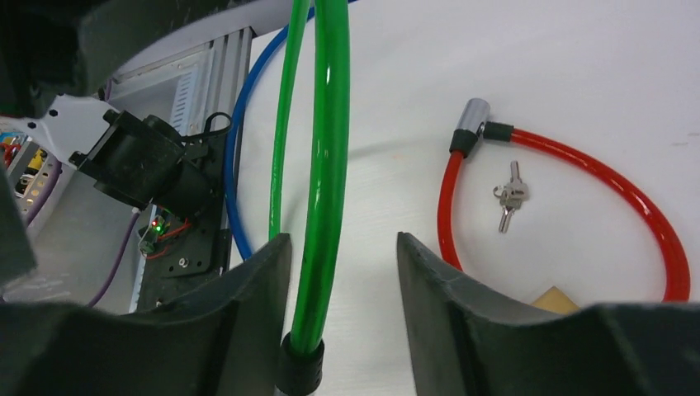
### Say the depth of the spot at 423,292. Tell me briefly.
I'd say 9.0 cm.

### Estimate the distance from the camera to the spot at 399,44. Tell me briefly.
I'd estimate 45.9 cm.

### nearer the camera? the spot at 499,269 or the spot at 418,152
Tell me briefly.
The spot at 499,269 is closest.

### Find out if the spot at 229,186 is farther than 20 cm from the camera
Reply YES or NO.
YES

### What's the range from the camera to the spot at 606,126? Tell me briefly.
It's roughly 32.8 cm from the lens.

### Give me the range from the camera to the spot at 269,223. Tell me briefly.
I'd say 39.7 cm.

